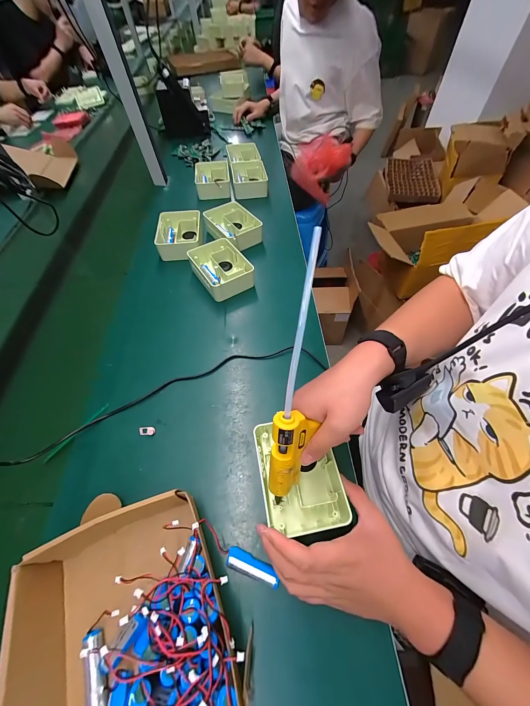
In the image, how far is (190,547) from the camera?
1.078 feet

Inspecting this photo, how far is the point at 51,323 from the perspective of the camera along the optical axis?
20.30 inches

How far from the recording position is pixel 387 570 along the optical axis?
11.09 inches

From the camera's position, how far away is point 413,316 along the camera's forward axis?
376mm

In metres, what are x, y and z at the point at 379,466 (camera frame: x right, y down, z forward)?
(0.184, 0.183, 0.420)

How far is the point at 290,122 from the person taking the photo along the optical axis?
1.090 metres

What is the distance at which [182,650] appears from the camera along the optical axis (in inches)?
9.52

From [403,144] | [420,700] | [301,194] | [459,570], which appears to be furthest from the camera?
[403,144]

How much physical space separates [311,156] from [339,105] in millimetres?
212

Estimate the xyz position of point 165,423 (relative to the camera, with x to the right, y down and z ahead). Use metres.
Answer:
(-0.165, 0.117, 0.432)

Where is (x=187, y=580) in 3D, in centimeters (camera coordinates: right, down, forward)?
(-8.0, 23.4, 26.9)

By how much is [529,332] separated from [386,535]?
0.864 feet

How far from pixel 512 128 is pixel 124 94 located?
1791mm

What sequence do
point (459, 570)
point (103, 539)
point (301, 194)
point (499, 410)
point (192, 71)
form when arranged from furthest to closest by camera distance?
point (192, 71) → point (301, 194) → point (103, 539) → point (459, 570) → point (499, 410)

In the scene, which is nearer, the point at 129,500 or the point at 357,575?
the point at 357,575

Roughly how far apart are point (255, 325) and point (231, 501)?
341 mm

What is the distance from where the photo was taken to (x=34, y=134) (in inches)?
50.77

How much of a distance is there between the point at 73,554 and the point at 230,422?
0.255 meters

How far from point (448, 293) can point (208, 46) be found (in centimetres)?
244.6

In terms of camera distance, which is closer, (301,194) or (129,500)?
(129,500)

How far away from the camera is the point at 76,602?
31.4 centimetres

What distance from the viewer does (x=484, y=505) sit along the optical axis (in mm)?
256

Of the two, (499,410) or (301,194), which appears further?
(301,194)
